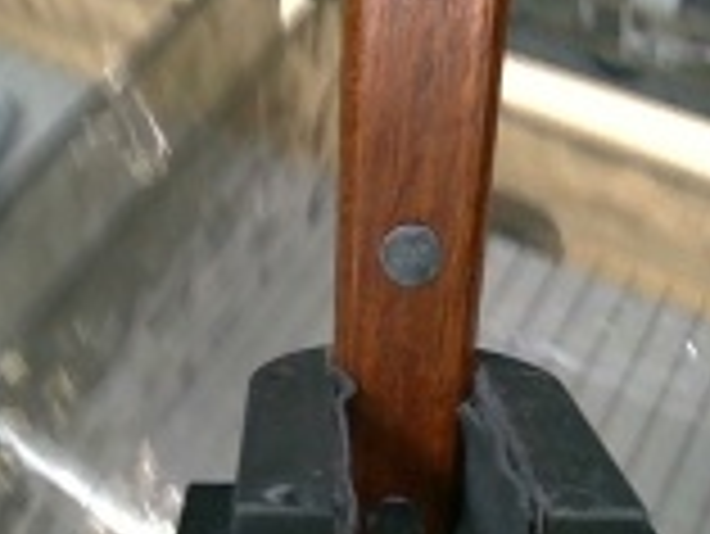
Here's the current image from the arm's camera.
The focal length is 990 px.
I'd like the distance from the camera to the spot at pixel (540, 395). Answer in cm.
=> 9.1 cm.
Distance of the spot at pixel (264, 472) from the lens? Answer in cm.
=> Roughly 7.5 cm from the viewpoint.
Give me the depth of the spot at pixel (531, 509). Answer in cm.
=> About 7.3 cm from the camera.
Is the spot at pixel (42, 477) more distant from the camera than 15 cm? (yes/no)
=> Yes.
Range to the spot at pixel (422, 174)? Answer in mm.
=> I'd say 86 mm.
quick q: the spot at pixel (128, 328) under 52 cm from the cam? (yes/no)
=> Yes.
